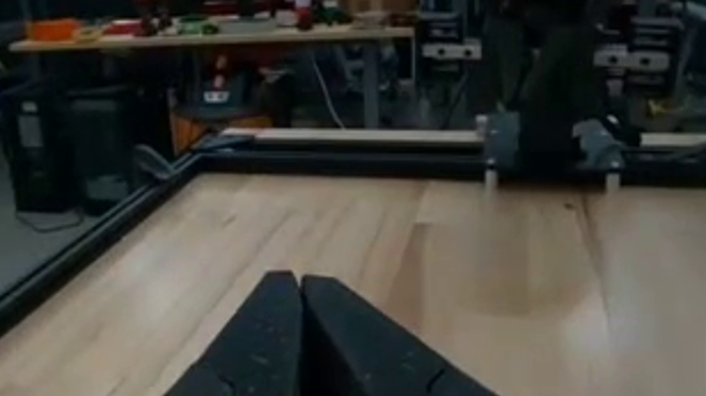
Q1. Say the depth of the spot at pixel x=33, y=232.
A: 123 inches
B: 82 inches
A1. A

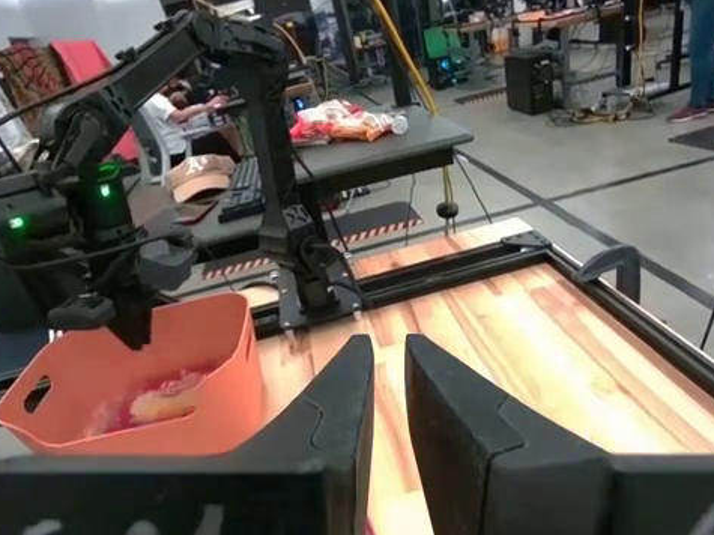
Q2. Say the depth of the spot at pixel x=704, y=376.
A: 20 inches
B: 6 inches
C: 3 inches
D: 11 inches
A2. A

